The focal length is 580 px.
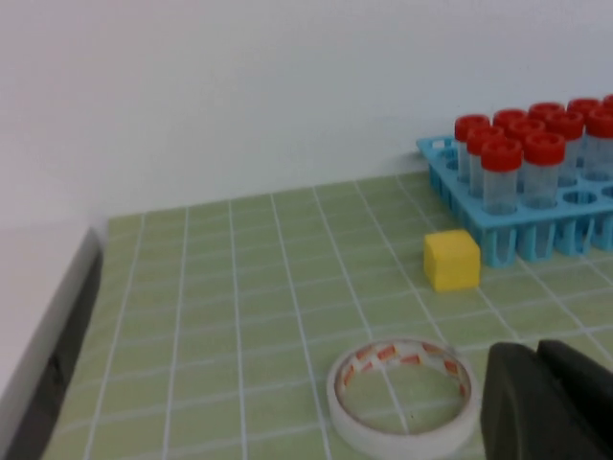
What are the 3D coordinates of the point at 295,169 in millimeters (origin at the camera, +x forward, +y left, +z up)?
(697, 16, 81)

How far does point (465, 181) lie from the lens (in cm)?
54.5

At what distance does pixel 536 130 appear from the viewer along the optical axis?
48.0 centimetres

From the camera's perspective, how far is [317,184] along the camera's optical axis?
71.1 centimetres

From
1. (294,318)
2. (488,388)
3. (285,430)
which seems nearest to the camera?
(488,388)

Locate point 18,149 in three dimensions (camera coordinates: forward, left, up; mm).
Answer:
(653, 322, 96)

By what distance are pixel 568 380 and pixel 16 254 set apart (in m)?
0.660

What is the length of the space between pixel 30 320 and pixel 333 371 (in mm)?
300

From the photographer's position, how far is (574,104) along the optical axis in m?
0.516

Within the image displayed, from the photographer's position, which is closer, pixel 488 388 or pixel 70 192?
pixel 488 388

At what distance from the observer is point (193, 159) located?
2.228 feet

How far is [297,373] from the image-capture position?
41.8cm

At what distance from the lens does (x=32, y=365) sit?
1.612 ft

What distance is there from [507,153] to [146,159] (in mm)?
407

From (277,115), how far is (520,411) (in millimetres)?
599

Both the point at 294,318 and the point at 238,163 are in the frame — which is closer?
the point at 294,318

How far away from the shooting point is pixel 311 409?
0.385 m

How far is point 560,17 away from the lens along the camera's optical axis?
622 millimetres

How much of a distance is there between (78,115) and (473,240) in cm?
43.9

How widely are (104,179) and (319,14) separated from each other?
0.306 metres

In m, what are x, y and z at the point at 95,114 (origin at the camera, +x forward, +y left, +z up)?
(0.641, 0.234, 0.133)

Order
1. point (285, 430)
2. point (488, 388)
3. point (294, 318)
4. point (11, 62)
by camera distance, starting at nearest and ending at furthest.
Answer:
point (488, 388), point (285, 430), point (294, 318), point (11, 62)
